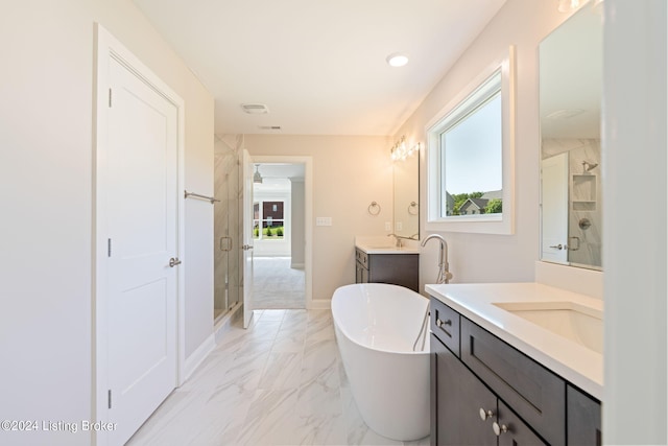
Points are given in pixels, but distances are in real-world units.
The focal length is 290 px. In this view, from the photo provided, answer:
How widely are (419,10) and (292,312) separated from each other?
10.8 ft

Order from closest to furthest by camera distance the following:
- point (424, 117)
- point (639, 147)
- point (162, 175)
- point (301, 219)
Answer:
point (639, 147) < point (162, 175) < point (424, 117) < point (301, 219)

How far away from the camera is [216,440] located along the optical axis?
1.54 meters

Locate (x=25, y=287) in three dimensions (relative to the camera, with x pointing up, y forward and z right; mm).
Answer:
(-217, 974, -1035)

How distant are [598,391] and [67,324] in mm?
1648

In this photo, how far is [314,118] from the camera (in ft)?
10.7

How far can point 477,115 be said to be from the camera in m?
1.99

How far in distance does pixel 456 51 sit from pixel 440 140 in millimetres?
781

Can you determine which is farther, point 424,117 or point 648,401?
point 424,117

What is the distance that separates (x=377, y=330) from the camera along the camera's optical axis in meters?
2.69

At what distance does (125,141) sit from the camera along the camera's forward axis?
1.50 metres

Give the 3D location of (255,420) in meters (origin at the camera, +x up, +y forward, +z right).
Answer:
(-1.15, 1.70, -0.46)

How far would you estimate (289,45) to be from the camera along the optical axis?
192cm

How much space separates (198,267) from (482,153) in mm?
2321

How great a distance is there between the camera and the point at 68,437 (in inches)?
45.0

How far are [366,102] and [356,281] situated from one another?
2.16 m

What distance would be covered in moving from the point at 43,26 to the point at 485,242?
2237 mm

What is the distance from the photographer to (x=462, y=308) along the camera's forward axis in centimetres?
101

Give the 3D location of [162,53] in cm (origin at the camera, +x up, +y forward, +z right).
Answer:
(108, 185, -109)

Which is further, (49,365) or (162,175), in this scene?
(162,175)

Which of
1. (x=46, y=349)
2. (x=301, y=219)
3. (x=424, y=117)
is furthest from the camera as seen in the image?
(x=301, y=219)

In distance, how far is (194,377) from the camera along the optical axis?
2143mm

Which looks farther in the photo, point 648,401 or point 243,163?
point 243,163
